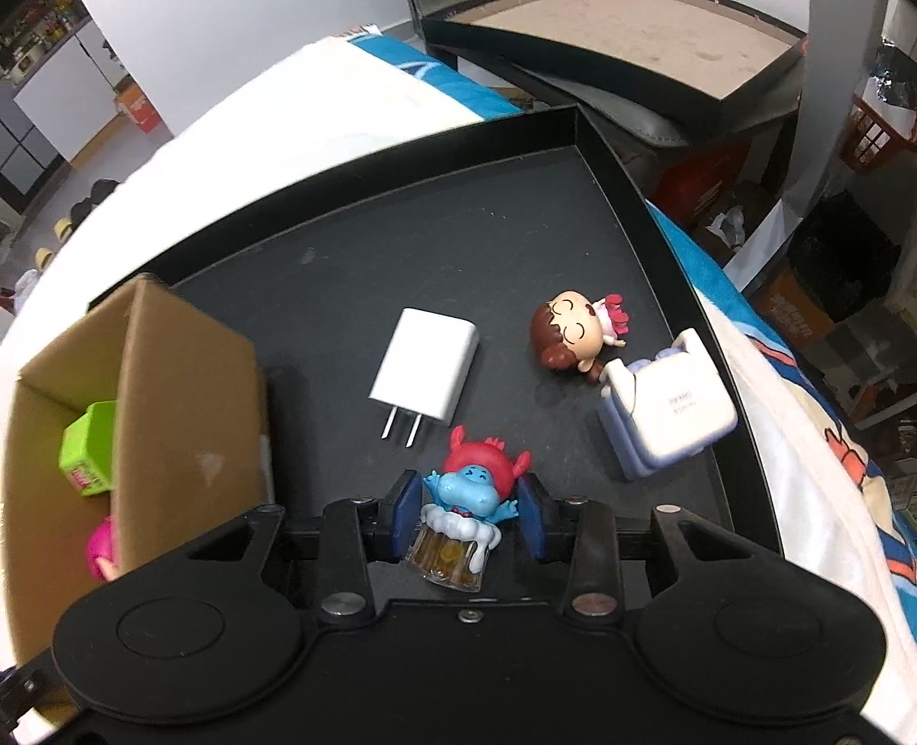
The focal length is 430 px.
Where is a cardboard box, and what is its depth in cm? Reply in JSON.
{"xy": [184, 402], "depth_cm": 13.8}
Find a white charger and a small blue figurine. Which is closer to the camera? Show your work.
White charger: pixel (424, 367), depth ~ 18.7 cm
Small blue figurine: pixel (467, 493), depth ~ 12.7 cm
Comparison: 12.7 < 18.7
Closer to the camera: small blue figurine
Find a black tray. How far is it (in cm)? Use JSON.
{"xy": [596, 189], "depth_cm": 23.1}
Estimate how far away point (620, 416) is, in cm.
15.2
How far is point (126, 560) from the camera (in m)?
0.091
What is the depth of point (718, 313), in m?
0.192
